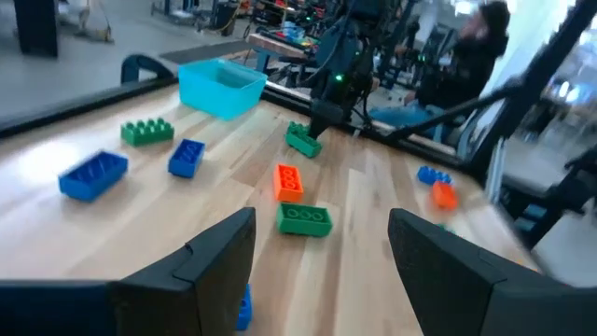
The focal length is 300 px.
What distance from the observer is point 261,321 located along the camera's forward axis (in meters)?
0.258

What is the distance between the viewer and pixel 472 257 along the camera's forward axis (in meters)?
0.070

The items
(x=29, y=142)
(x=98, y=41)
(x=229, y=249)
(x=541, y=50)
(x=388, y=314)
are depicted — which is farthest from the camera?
(x=98, y=41)

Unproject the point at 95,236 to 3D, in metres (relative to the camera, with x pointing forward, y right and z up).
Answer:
(0.277, -0.190, -0.061)

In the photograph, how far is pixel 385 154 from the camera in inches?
27.33

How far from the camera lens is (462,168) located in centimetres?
74.9

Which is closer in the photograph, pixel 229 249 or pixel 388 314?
pixel 229 249

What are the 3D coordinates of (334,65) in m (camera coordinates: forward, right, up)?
(0.554, 0.062, 0.192)

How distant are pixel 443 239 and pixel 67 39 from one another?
13.957 feet

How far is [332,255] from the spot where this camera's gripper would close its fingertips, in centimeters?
26.0

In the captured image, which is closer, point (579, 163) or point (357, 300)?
point (357, 300)

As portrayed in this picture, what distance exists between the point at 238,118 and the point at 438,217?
420mm

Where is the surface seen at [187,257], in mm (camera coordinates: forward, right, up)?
(68, -26, -20)

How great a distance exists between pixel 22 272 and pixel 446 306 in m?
0.299

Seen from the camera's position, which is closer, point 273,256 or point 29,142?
point 273,256

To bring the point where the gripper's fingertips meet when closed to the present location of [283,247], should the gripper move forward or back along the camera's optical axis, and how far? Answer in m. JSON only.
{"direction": "forward", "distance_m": 0.230}

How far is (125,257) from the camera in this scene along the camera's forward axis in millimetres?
269

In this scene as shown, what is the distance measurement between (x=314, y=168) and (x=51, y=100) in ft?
7.900

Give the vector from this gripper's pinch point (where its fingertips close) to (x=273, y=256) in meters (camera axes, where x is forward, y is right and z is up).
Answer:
(0.216, -0.039, -0.073)

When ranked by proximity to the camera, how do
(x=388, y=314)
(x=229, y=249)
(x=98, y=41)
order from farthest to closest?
1. (x=98, y=41)
2. (x=388, y=314)
3. (x=229, y=249)

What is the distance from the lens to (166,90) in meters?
0.619

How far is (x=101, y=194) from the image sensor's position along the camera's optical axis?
32.0cm

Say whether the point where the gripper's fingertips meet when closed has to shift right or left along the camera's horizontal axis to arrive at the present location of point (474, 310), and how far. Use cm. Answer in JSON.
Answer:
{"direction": "right", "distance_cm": 2.7}

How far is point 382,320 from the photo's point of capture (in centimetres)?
29.7

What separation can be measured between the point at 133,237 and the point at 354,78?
1.456 feet

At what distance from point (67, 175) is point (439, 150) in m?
0.781

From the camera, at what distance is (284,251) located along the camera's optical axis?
1.103 feet
